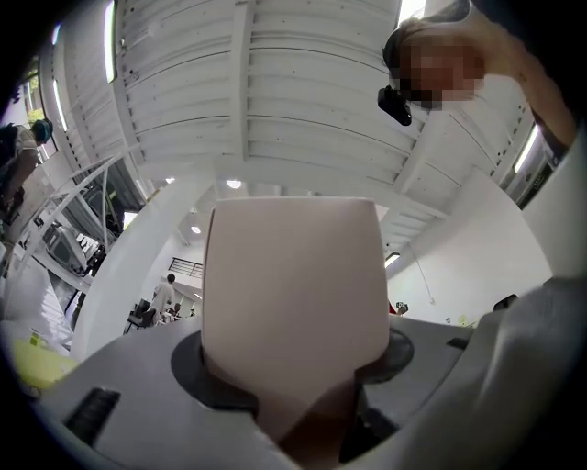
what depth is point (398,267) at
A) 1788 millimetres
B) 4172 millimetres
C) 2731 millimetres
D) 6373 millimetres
C
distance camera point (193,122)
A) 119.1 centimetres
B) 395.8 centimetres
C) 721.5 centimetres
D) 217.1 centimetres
A
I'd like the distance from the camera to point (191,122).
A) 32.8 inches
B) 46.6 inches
B
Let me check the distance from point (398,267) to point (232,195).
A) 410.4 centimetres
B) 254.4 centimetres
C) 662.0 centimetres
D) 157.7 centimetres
C
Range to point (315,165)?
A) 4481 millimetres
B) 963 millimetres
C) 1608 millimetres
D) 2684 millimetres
C
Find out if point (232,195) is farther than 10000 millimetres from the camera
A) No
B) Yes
A
